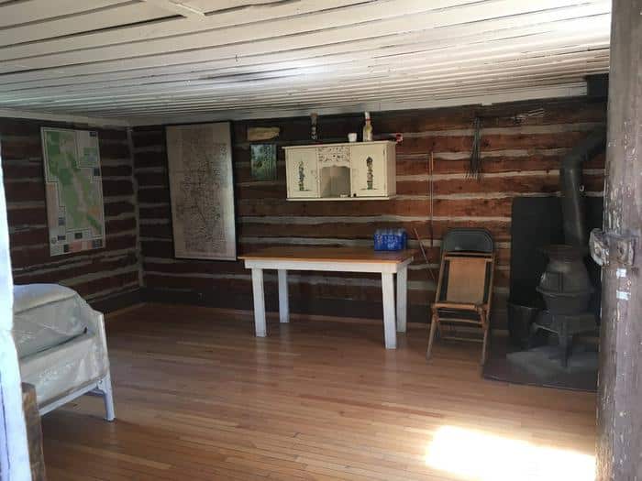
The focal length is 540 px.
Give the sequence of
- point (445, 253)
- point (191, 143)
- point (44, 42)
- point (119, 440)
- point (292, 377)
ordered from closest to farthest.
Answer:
point (44, 42), point (119, 440), point (292, 377), point (445, 253), point (191, 143)

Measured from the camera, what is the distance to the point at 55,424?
12.1ft

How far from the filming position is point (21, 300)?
3154mm

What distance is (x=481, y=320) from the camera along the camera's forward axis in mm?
4633

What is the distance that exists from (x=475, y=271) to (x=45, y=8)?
4.02 metres

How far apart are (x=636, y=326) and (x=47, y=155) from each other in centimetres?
561

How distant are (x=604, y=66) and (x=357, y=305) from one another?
10.9ft

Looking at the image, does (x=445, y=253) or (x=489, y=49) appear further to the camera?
(x=445, y=253)

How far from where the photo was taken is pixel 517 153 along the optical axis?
5168 millimetres

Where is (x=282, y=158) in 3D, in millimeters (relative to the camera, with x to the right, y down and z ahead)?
(-440, -922, 6102)

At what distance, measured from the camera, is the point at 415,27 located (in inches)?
105

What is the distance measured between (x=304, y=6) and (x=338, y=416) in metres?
2.60

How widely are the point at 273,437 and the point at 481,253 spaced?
9.03 ft

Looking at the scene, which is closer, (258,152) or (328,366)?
(328,366)

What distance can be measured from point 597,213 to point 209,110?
3939mm

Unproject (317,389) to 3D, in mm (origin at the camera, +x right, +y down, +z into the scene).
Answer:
(-25, 1148, 4148)

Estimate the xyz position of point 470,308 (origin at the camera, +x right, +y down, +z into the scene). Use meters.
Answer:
(1.29, 0.58, 4.63)

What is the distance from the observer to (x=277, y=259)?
5.27 meters

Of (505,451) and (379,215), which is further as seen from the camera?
(379,215)

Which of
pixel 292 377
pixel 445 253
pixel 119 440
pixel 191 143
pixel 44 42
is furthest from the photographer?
pixel 191 143

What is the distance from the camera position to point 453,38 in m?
2.88

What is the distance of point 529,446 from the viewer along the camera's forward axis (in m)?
3.23

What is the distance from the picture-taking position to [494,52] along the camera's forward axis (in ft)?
10.7
